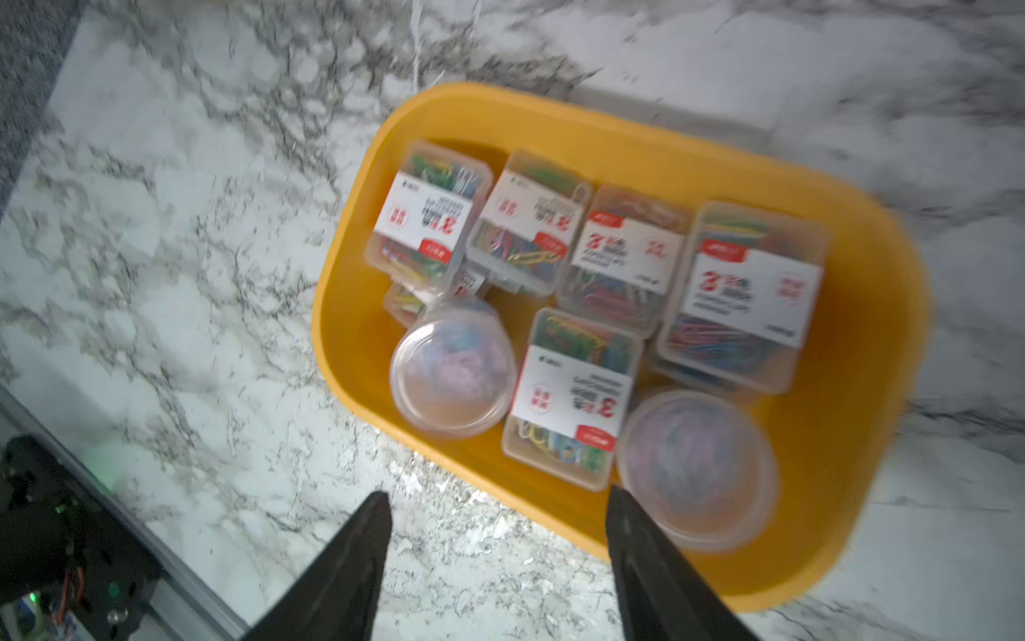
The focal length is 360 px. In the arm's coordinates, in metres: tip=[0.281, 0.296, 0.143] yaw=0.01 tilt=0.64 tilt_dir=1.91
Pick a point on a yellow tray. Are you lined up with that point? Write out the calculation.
Yellow tray: pixel (830, 423)
Spot straight below the gripper: (539, 450)
Offset right in the image ≈ 0.126 m
Offset up in the image ≈ 0.014 m
Image right, in the arm's axes = (cos(yaw), sin(yaw)) = (cos(0.01), sin(0.01)) = (1.000, 0.010)
Image up, in the arm's axes = (-sin(yaw), cos(yaw)) = (-0.010, 1.000)
Move = offset right × image right + offset up × image up = 0.126 × (1.000, 0.010) + 0.014 × (-0.010, 1.000) = (0.126, 0.015) m
Goal = tip + move = (0.281, 0.296) + (0.126, 0.015) = (0.407, 0.311) m
Distance to move = √(0.126² + 0.015²) = 0.127 m
Lined up (within 0.02 m)? 0.127 ≥ 0.02, so no
